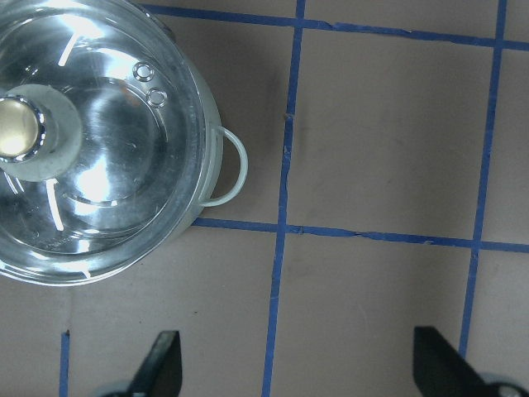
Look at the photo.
You're trying to reach the shiny knob @ (19,120). Move left or right?
Options: right | left
left
How far forward of the tool tip is the shiny knob @ (19,120), along the tool axis?
Options: 50 millimetres | 201 millimetres | 401 millimetres | 100 millimetres
100 millimetres
In image space from the wrist cam, does the gripper go up or down toward the shiny knob @ (19,120)?
Options: down | up
up
